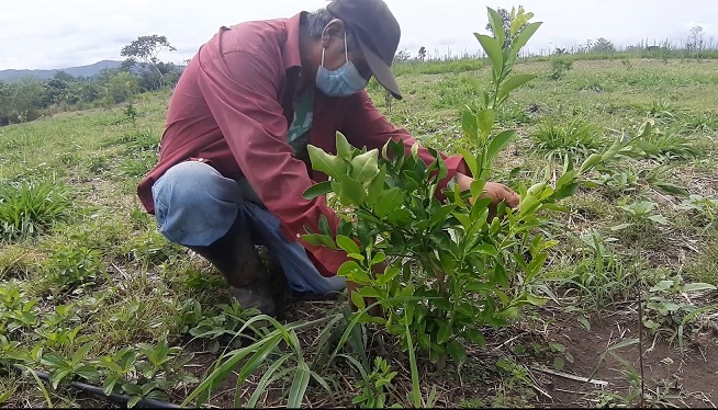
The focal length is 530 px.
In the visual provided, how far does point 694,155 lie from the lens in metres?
2.77

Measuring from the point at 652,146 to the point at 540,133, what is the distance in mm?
2137

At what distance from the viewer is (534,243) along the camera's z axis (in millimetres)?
1205

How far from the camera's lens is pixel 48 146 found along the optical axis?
5957 millimetres

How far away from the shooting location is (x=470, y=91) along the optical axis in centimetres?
614

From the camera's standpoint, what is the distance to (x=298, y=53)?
5.86 feet

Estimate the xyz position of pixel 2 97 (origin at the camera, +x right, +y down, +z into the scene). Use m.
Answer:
(-14.20, -4.31, 21.23)

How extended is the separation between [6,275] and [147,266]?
0.61 m

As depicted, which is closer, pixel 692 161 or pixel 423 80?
pixel 692 161

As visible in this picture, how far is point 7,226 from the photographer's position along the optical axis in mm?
2570

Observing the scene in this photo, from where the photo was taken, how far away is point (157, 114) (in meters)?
9.25

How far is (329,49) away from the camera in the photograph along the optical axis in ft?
5.98

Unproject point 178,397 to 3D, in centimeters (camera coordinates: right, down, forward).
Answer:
(-45, 48, 132)

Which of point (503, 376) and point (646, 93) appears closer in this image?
point (503, 376)

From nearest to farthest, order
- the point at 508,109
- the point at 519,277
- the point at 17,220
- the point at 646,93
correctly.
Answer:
the point at 519,277 < the point at 17,220 < the point at 508,109 < the point at 646,93

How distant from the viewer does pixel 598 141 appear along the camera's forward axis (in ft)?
9.70

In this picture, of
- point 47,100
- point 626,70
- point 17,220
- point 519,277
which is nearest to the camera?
point 519,277

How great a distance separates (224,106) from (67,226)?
162cm

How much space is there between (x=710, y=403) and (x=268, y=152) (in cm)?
119

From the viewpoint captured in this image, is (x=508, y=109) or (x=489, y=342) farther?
(x=508, y=109)

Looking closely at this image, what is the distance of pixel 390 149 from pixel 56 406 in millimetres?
1029

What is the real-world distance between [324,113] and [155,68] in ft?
91.1

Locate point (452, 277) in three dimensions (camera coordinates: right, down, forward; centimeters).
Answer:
(20, 15, 113)
